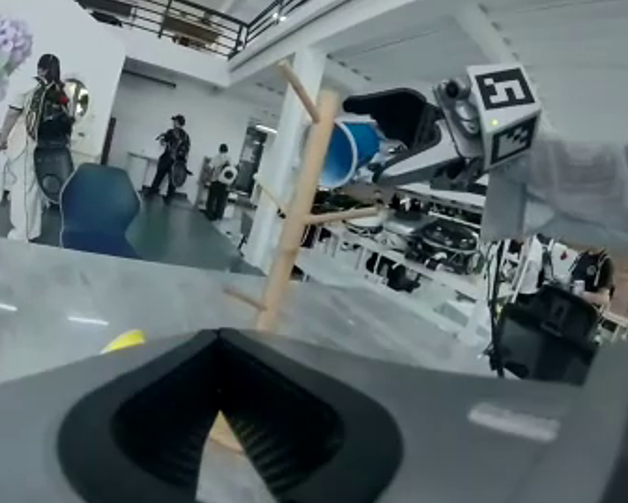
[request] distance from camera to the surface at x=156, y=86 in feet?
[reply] Around 12.8 feet.
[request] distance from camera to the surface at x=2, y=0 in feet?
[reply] Around 3.1 feet.
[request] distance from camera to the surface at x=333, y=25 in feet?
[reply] Around 7.0 feet.
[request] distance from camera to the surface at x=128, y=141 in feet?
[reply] Around 13.0 feet.
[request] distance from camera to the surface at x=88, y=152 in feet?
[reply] Around 7.3 feet.
